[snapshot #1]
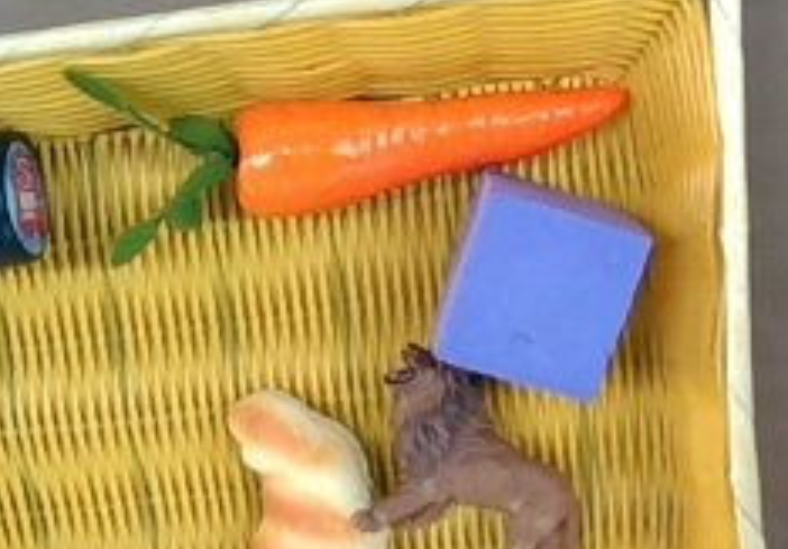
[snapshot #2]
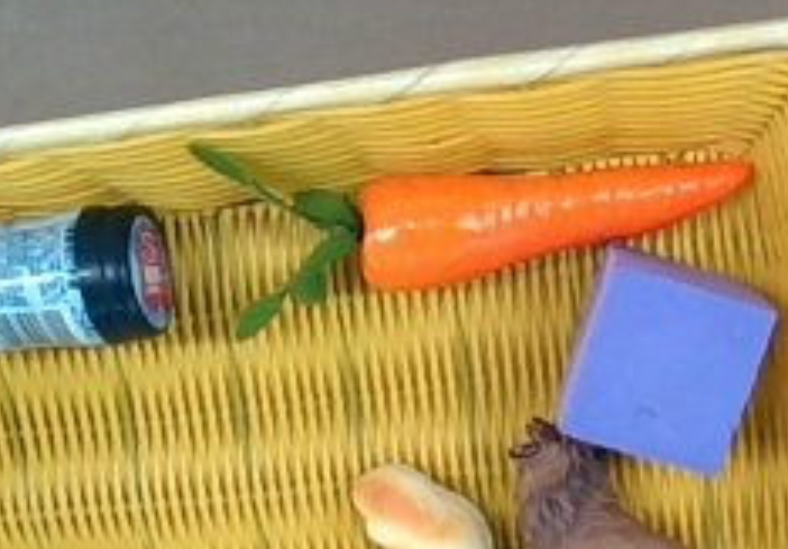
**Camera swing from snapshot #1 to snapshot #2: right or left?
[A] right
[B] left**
[B]

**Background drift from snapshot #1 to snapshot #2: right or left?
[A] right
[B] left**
[A]

